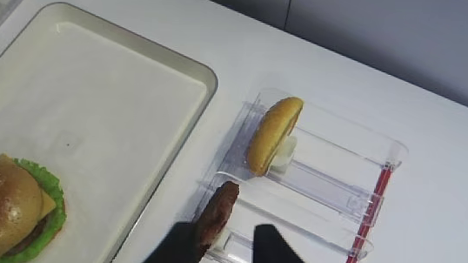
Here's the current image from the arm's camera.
the red strip forward offset from the fingertips along the approach axis = 13.8 inches
forward distance from the jaw tips along the approach axis to the bun near (277, 124) = 11.5 inches
side shift to align with the bun near (277, 124) = right 1.9 inches
L/R of the red strip w.r.t. gripper = right
